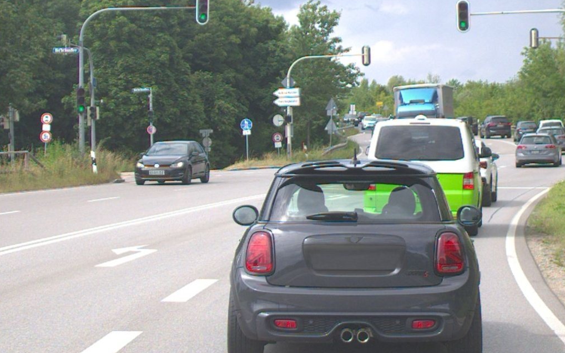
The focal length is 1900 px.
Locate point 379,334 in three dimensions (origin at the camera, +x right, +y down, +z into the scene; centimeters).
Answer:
(63, 103, 1238)

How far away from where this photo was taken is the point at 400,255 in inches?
484

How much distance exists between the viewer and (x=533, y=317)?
1688cm

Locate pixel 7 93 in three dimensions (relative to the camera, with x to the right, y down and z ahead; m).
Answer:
(-9.61, -2.88, 66.48)

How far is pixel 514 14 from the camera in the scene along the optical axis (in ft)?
202

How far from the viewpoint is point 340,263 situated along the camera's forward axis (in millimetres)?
12266

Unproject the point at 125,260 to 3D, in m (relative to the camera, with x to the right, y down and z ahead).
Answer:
(-2.08, 1.09, 25.10)

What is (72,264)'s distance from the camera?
23759 mm

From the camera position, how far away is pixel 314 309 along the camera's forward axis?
12199 millimetres

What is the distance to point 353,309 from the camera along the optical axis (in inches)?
480

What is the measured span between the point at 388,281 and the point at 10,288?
8.46m

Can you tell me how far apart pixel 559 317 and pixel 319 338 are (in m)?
5.10

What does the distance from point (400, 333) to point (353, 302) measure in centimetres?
36

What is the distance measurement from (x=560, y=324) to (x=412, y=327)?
14.5 ft

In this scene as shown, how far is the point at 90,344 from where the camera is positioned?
1450 centimetres

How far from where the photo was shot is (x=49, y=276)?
21.7m
